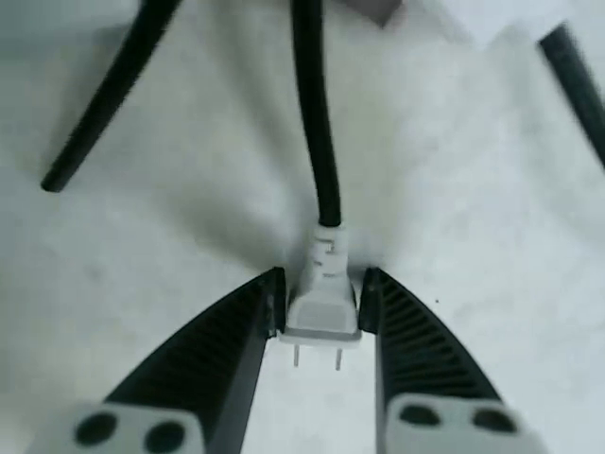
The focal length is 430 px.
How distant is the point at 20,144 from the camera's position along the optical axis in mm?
106

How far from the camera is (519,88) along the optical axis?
0.298 feet

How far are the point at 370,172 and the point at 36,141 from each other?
81 mm

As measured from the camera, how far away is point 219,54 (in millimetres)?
91

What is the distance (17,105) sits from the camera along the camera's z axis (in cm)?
10.1

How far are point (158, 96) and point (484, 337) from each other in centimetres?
11.2

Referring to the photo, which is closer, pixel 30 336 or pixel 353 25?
pixel 353 25

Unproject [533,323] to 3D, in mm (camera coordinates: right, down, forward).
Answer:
(68, 30, 125)

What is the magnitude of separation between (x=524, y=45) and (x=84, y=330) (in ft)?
0.48

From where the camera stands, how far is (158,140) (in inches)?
4.03

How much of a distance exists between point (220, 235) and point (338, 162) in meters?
0.04

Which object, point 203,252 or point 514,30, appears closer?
point 514,30

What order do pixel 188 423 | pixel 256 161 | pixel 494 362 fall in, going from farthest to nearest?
pixel 494 362 > pixel 256 161 > pixel 188 423

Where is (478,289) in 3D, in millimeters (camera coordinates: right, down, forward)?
(50, 19, 120)

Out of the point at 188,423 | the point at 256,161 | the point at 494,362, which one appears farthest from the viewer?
the point at 494,362

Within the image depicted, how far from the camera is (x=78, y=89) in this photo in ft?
0.32

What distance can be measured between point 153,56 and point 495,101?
7.4 cm

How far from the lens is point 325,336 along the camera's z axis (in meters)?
0.12

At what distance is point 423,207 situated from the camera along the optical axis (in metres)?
0.11

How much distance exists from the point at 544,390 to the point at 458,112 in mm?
101

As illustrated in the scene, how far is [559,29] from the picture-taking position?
8.2 centimetres

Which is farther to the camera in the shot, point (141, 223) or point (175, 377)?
point (141, 223)

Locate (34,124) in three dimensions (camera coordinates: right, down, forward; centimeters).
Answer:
(-6.3, -2.3, 10.3)
